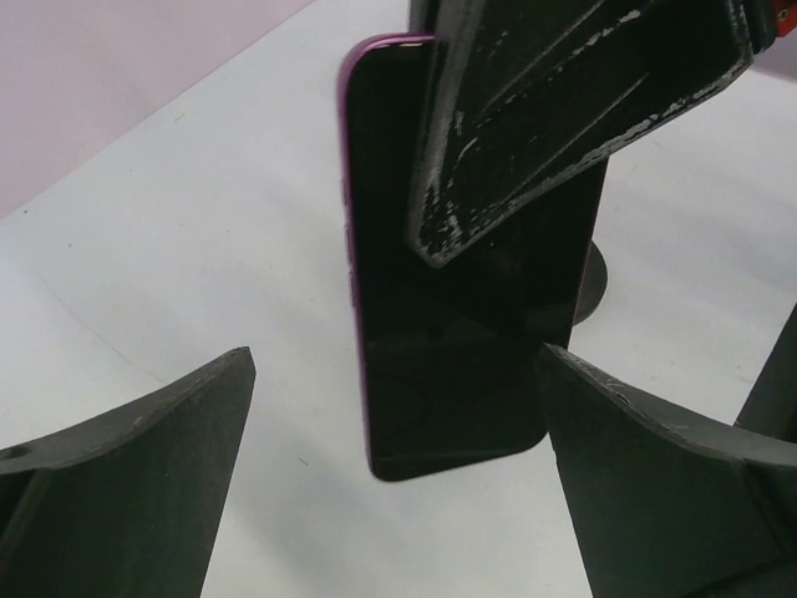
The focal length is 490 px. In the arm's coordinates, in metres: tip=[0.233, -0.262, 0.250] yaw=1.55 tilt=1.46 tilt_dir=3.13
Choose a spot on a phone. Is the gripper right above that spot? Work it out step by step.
Phone: pixel (452, 335)
Going straight down, the gripper lands at: (396, 360)
Error right in the image ≈ 0.018 m
Error up in the image ≈ 0.006 m
Image right, in the arm's axes = (cos(yaw), sin(yaw)) = (cos(1.55), sin(1.55)) = (0.021, 1.000)
Image up, in the arm's axes = (-sin(yaw), cos(yaw)) = (-1.000, 0.021)
Move = error right × image right + error up × image up = 0.018 × (0.021, 1.000) + 0.006 × (-1.000, 0.021) = (-0.006, 0.018) m
Goal = tip + move = (0.233, -0.262) + (-0.006, 0.018) = (0.227, -0.244) m
Length of the move = √((-0.006)² + 0.018²) = 0.019 m
Lined up (within 0.02 m)? 0.019 < 0.02, so yes
